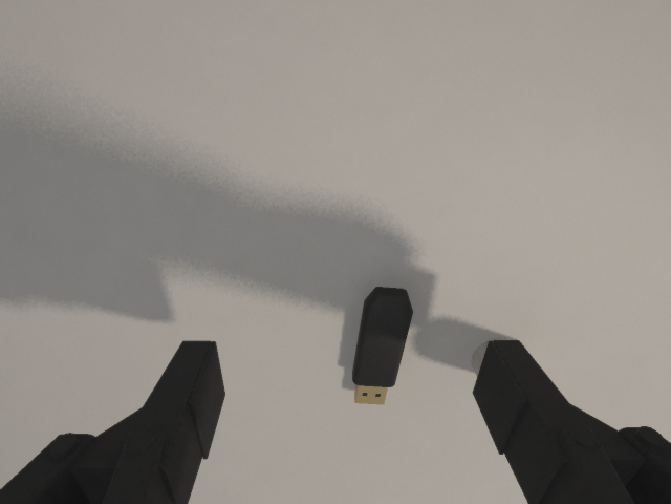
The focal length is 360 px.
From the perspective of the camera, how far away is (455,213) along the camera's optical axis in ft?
0.366

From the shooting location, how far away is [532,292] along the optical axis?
12.6cm

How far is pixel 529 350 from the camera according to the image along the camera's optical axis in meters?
0.139

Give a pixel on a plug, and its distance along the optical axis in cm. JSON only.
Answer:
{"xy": [381, 343], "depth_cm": 12.6}

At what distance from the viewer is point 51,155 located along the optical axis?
0.102 metres

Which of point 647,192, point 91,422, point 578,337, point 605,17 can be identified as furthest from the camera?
point 91,422

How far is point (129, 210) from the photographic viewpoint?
0.110 meters

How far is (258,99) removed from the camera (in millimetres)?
95

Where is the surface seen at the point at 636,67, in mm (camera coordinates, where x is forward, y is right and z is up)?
(93, 78, 48)

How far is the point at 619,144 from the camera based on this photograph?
10.2cm

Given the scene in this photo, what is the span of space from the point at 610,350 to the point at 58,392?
8.82 inches

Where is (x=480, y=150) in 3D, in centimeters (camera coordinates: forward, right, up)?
(10.2, 4.2, 2.9)

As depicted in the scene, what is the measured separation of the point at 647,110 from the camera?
0.098 m

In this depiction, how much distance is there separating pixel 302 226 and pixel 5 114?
3.37 inches

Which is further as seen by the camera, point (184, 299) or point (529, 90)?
point (184, 299)

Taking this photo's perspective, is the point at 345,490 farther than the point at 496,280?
Yes

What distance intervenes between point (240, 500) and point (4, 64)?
0.206 m

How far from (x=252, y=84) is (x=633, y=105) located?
103 millimetres
